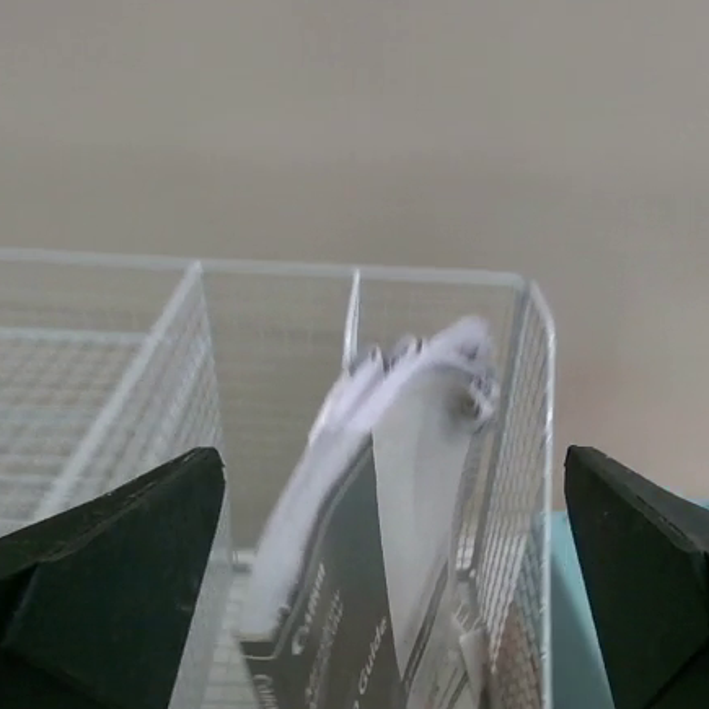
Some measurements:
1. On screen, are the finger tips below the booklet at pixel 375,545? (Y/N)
N
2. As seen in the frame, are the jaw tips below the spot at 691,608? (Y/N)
N
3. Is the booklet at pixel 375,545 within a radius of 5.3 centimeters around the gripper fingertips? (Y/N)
N
